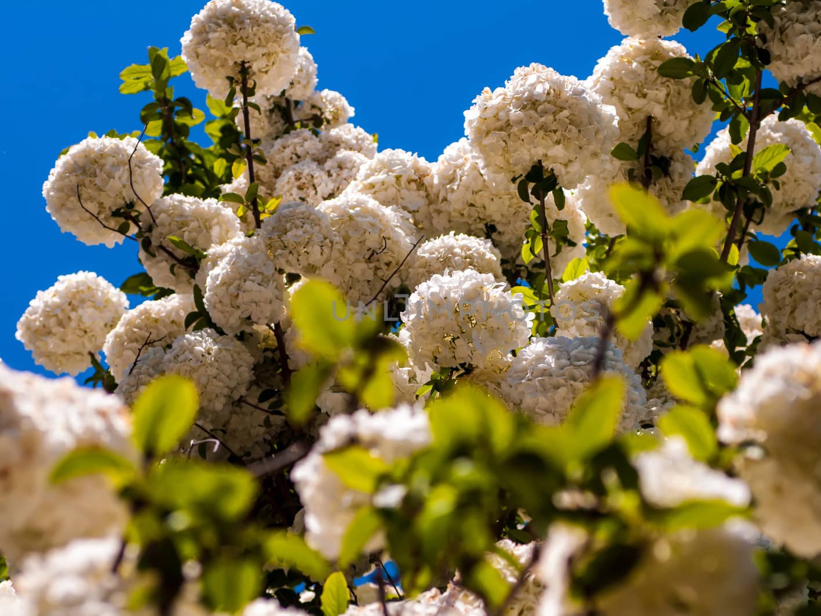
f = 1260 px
How far should the jaws open to grab the brown stem at (745, 167) (centimeters)?
-> 0.5 centimetres
How far away does the white flower ball at (814, 447) sit from the point where this was shot?
A. 75.2 centimetres
B. 43.5 centimetres
-> B
What's the range from the camera to the brown stem at (745, 167)?
A. 46.1 centimetres
B. 89.3 centimetres
-> B
